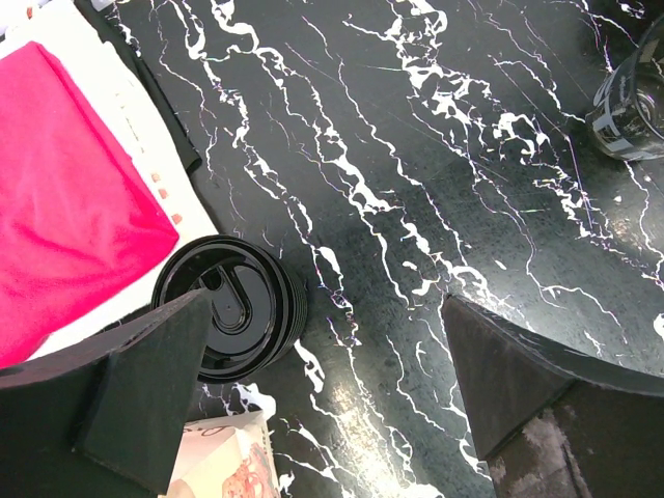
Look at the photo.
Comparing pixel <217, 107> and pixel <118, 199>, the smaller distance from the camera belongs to pixel <118, 199>.
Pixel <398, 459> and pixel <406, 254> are 155 millimeters apart.
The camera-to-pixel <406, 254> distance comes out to 324 millimeters.
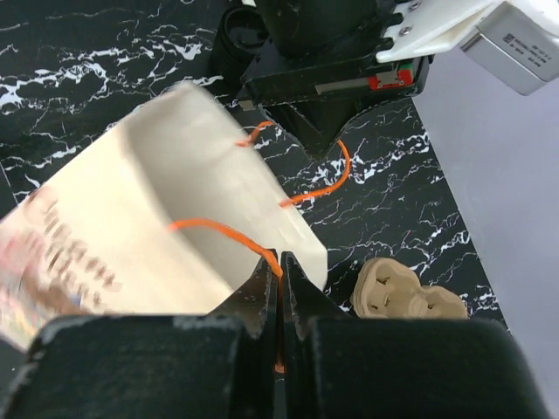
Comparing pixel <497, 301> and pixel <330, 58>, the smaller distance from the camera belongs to pixel <330, 58>.
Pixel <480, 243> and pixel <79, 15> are 805 millimeters apart.
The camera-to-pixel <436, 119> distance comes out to 677 millimeters.
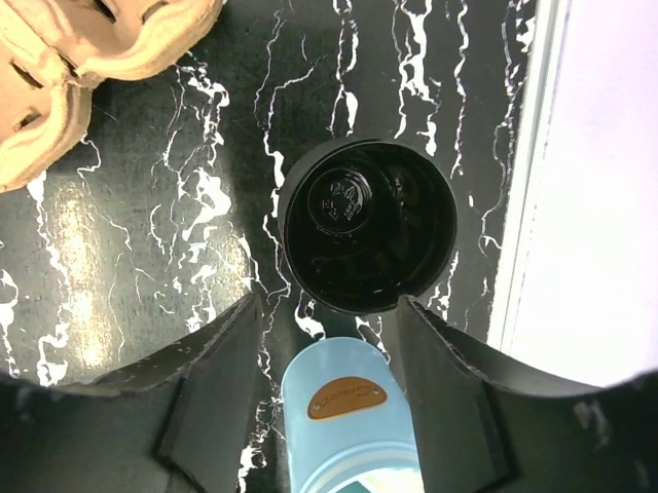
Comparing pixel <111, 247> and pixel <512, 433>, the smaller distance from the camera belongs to pixel <512, 433>.
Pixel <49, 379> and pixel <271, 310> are 195 millimeters apart.
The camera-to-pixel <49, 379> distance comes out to 336 millimeters.
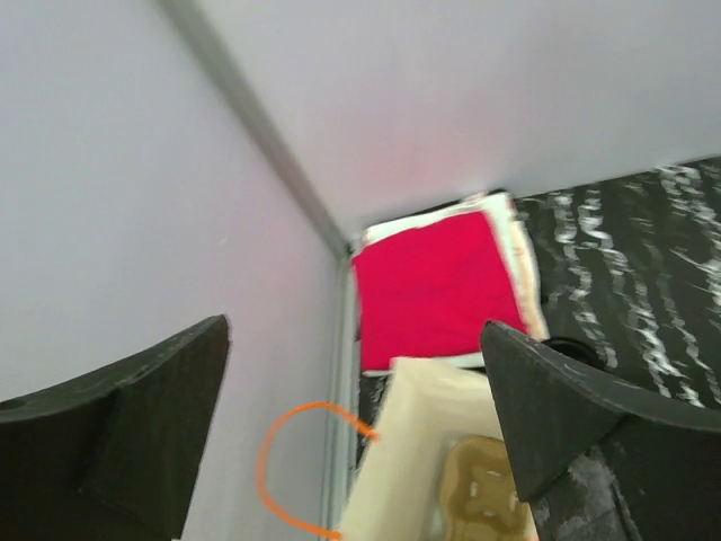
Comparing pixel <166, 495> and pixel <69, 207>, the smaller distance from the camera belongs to pixel <166, 495>.
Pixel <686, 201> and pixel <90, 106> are 748 millimeters apart.
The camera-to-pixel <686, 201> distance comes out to 629 millimeters.
